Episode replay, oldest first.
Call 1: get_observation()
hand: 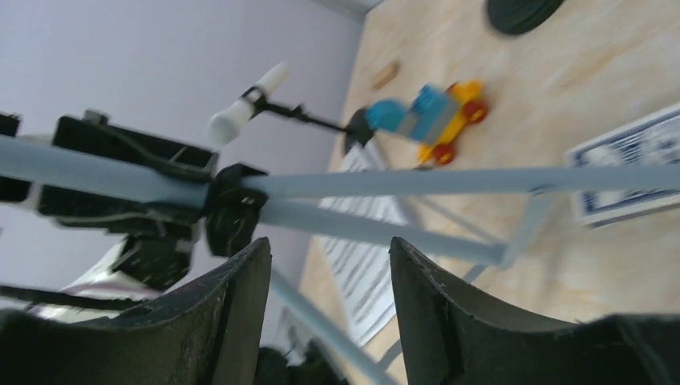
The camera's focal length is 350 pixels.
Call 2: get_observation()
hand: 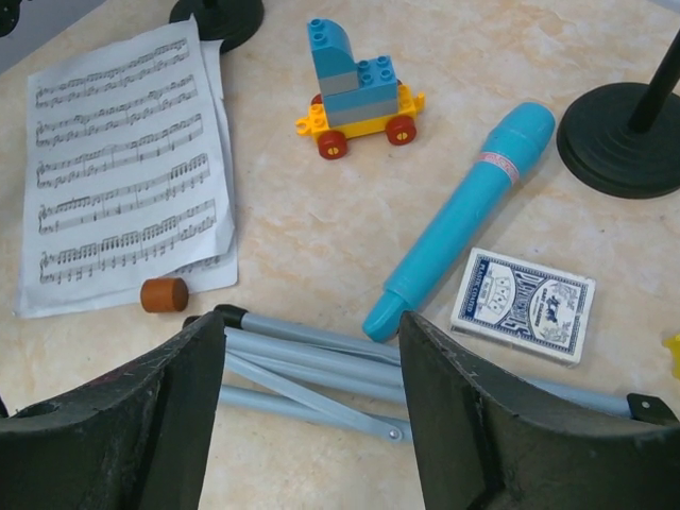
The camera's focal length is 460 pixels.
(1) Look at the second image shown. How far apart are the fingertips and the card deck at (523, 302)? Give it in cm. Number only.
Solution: 23.6
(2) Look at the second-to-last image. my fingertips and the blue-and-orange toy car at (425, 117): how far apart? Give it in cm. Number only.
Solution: 29.9
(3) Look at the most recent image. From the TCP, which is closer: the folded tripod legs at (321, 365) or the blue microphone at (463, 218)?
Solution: folded tripod legs
